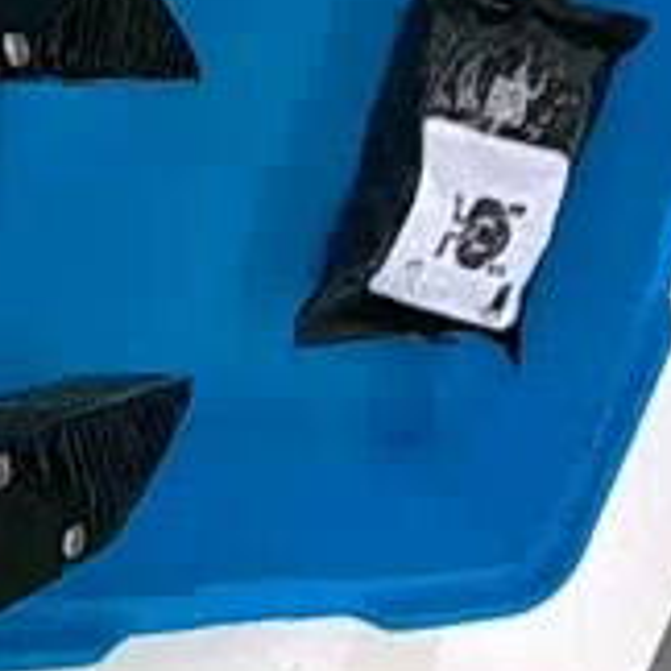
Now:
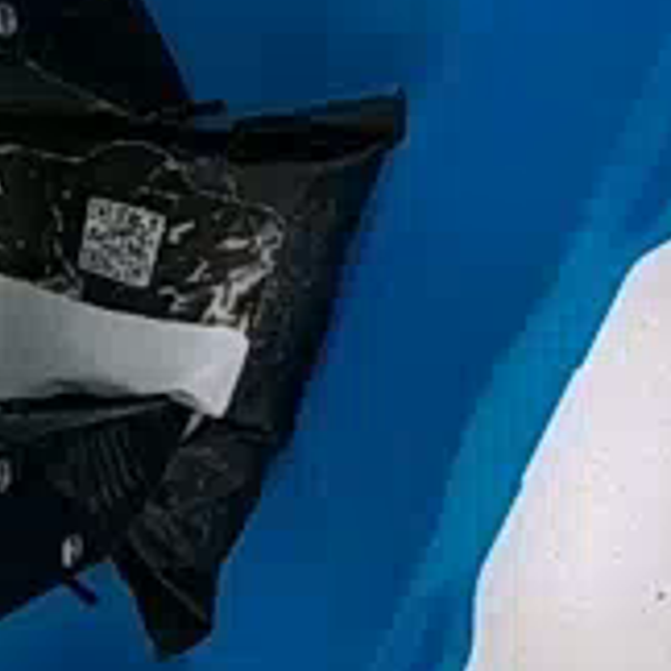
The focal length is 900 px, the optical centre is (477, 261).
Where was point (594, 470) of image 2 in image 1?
hidden
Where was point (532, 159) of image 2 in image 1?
out of view
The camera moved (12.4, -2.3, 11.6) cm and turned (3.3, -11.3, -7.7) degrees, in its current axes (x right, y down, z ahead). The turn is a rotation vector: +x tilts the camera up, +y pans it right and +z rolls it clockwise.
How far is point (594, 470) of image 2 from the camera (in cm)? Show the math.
In image 1: hidden, so can't triangulate
Estimated depth ≈ 26.2 cm
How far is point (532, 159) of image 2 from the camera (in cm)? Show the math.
In image 1: out of view, so can't triangulate
Estimated depth ≈ 16.7 cm
